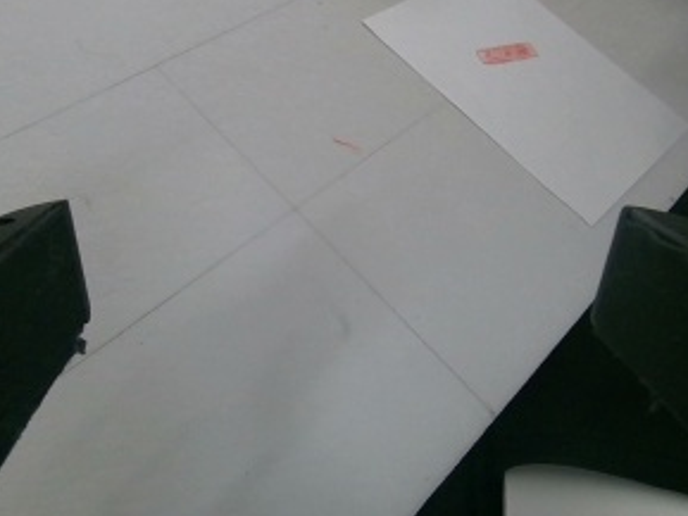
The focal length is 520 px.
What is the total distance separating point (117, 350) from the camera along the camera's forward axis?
0.540 feet

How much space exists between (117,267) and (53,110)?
7.6 cm

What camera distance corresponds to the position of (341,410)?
175 millimetres

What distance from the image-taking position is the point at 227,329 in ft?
0.582

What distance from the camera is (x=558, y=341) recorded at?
209mm

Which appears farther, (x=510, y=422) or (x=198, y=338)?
(x=510, y=422)

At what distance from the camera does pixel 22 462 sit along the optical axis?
14.3 cm

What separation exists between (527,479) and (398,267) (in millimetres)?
106

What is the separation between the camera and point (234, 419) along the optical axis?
6.47 inches

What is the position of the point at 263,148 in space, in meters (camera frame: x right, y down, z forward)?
(-0.034, -0.046, 0.216)

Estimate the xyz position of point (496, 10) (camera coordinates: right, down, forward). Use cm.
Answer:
(8.3, -13.7, 29.4)

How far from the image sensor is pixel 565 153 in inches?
10.10

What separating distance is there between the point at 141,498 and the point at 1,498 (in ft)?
0.128

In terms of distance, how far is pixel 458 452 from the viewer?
0.585 feet

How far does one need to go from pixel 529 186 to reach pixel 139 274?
0.568 ft

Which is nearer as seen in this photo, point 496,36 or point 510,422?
point 510,422

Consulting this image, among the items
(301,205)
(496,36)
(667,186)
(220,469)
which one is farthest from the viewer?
(496,36)

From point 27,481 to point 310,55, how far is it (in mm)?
207

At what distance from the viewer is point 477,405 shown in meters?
0.188

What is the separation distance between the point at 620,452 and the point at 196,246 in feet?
0.620

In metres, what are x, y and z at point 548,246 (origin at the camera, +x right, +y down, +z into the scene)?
(0.087, -0.005, 0.229)

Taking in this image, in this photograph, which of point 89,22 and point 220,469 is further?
point 89,22

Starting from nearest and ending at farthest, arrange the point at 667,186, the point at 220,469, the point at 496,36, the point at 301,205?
the point at 220,469
the point at 301,205
the point at 667,186
the point at 496,36
